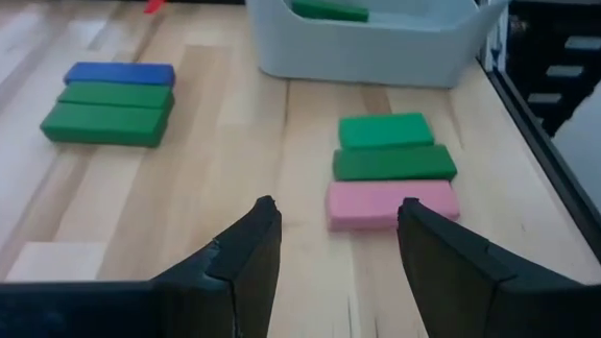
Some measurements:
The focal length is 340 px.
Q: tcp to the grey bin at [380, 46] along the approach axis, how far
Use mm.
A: 170 mm
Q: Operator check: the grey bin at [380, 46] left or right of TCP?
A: right
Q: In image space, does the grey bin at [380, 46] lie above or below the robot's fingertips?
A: above
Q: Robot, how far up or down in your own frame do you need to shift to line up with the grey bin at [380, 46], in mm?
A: 44 mm up
